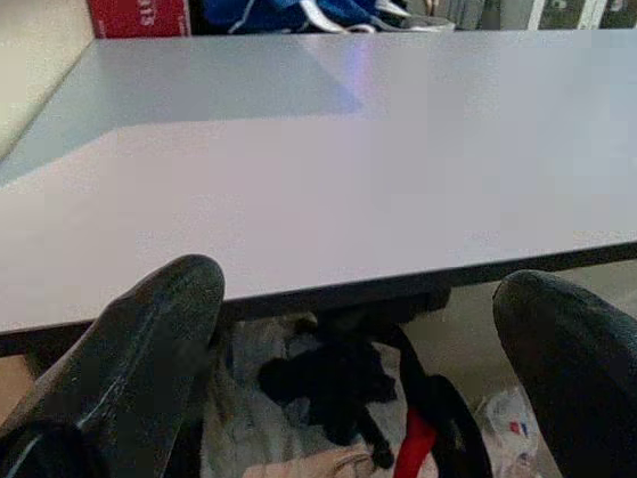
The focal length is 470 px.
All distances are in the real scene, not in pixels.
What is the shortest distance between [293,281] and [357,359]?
0.587 metres

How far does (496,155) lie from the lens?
39.5 centimetres

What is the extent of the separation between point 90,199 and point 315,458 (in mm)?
489

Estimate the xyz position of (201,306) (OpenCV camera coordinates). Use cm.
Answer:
(-2.3, 1.4, 9.3)

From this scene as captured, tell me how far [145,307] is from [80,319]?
0.174m

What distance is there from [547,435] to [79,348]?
0.078 m

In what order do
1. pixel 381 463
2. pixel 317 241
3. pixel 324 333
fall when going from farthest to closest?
1. pixel 324 333
2. pixel 381 463
3. pixel 317 241

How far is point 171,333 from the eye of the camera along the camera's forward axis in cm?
7.8

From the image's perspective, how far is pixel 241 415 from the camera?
68.8 cm

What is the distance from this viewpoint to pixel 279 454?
64.9 cm

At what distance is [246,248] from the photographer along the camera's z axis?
0.904 ft

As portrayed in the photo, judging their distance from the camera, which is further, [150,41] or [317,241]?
[150,41]

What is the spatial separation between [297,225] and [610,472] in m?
0.241

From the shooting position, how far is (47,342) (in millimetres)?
225

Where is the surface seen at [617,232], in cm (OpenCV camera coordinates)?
(19.5, -0.4, 30.3)

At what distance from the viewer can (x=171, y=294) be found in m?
0.081

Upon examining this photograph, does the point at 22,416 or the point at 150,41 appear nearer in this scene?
the point at 22,416

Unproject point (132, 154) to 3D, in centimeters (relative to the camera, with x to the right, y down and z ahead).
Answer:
(-15.4, -6.9, 39.0)

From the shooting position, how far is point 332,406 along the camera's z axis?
704 mm

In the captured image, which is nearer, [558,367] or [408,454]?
[558,367]

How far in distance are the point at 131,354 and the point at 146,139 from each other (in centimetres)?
38.7

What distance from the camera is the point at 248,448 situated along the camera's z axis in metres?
0.646

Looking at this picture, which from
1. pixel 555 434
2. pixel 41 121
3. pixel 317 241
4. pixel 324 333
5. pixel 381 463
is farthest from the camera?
pixel 324 333
